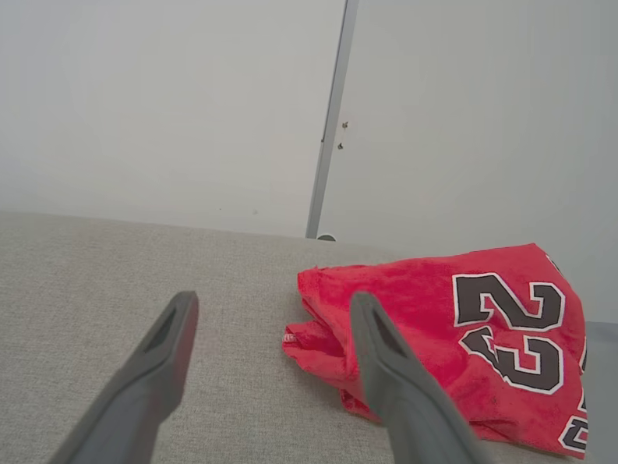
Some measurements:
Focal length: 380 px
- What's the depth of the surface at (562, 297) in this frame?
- 31.1 cm
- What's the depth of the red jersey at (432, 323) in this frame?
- 32.4 cm
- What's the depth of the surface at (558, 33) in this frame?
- 72.4 cm
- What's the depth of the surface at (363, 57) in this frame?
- 68.6 cm
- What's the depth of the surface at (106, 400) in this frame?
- 6.9 cm
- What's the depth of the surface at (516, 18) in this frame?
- 70.1 cm
